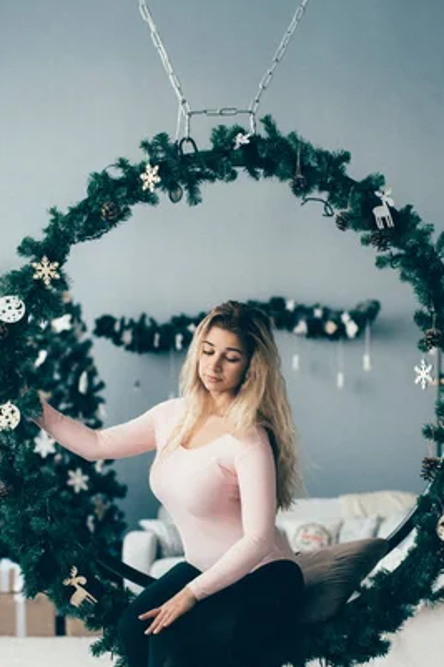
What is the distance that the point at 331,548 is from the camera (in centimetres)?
293

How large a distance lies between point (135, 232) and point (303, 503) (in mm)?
1924

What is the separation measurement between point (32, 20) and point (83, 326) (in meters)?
2.09

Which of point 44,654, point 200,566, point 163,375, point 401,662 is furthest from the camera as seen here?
point 163,375

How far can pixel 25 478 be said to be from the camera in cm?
280

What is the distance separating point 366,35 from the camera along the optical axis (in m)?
7.31

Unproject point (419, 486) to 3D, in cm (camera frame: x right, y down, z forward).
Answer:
(116, 90, 701)

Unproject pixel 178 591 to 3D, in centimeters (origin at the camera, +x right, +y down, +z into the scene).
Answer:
(-10, 58, 267)

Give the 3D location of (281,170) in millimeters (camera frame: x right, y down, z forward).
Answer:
(144, -393, 2901)

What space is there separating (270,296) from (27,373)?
166 inches

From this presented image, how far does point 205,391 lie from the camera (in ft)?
9.21

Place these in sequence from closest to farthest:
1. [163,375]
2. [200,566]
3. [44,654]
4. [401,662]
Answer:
[200,566]
[401,662]
[44,654]
[163,375]

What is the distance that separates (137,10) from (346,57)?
1.31 metres

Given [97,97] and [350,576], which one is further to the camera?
[97,97]

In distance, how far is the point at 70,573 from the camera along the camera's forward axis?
110 inches

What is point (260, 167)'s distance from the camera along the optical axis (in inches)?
115

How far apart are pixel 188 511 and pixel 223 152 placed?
0.86 metres

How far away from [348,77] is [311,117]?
1.08 ft

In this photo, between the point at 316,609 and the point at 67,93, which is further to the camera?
the point at 67,93

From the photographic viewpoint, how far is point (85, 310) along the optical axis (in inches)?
280

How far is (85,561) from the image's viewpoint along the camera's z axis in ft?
9.32

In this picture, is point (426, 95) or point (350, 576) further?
point (426, 95)

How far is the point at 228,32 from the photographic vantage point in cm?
731
